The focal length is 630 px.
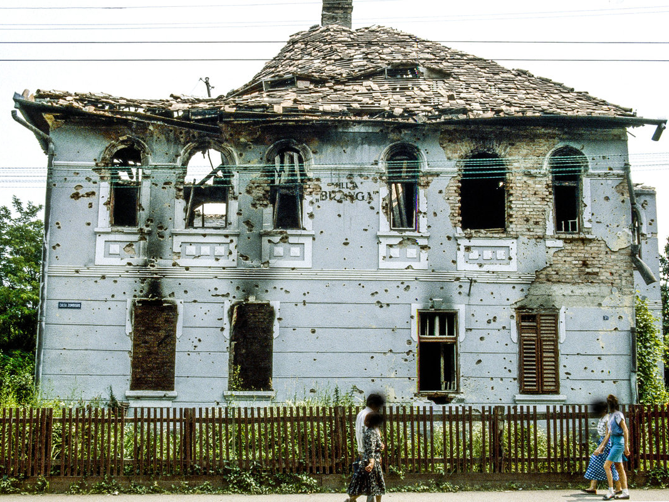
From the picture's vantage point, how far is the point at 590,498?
9261mm

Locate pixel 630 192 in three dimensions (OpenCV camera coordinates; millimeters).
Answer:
(6535, -1281, 13925)

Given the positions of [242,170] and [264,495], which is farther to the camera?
[242,170]

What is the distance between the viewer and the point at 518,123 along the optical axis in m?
13.9

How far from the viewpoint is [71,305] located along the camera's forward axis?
521 inches

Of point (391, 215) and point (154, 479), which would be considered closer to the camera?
point (154, 479)

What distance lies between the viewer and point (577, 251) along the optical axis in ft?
45.1

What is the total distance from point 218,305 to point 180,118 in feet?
13.4

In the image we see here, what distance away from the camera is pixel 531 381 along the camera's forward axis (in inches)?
524

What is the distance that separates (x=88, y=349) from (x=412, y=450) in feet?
23.6

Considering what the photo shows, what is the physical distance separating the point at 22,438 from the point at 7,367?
44.2ft

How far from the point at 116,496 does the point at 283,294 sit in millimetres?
5345

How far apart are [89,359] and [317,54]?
32.7 ft

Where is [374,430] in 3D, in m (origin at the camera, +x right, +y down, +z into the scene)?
(0.48, 2.17, 7.65)

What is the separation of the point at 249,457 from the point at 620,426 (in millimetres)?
5594

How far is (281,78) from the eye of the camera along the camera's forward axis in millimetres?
15617

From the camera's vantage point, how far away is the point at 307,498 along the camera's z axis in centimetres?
923

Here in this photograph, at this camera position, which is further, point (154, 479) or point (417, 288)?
point (417, 288)

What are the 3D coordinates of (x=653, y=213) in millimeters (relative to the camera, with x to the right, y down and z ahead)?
(11966, -1399, 23638)

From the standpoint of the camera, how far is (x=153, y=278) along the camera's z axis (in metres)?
13.4

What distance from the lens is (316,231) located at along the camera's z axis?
13666 millimetres
